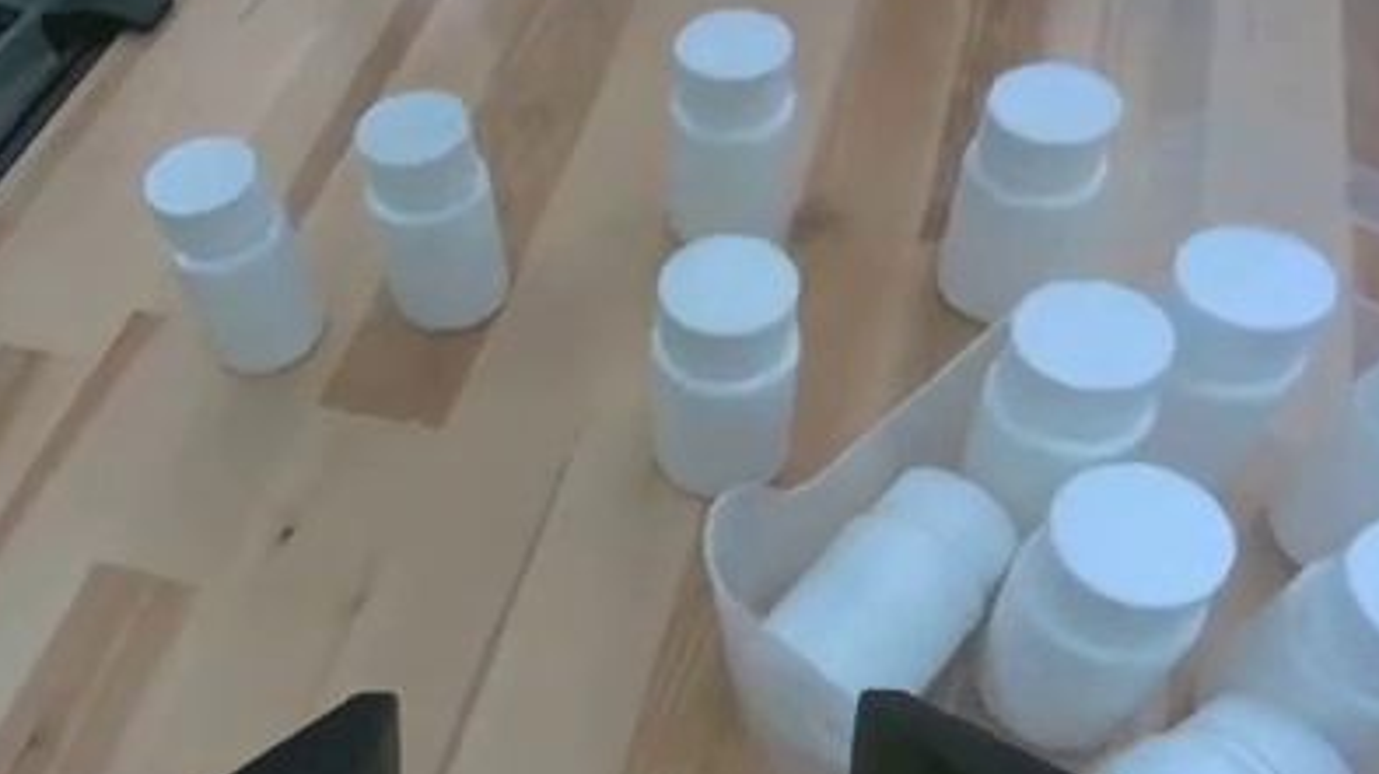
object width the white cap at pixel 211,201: 3.4 centimetres.
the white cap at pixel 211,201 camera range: 33.5 centimetres.
